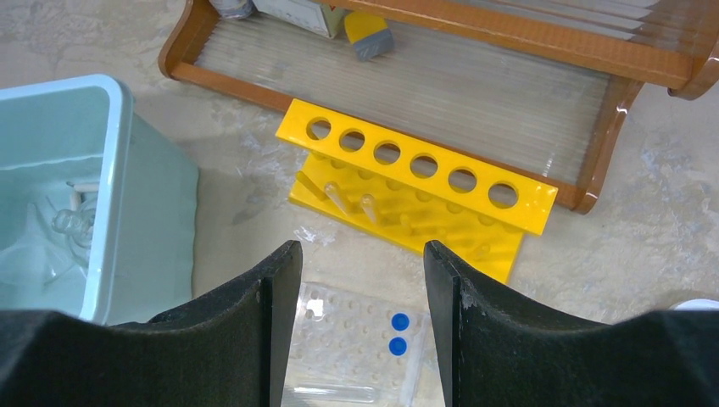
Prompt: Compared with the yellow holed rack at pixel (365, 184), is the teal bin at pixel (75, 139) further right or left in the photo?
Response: left

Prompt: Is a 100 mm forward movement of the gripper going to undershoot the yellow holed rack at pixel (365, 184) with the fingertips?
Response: yes

